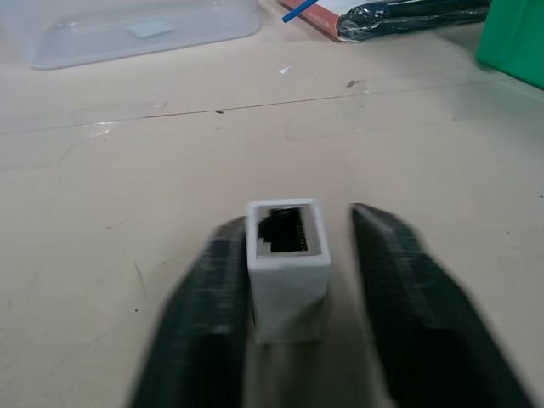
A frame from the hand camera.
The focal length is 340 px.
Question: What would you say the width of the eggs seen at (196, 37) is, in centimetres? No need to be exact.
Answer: I can't tell, because I don't see any eggs.

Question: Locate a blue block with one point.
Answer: There isn't a blue block in this view.

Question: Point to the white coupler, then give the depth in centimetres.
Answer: (288, 263), 8 cm

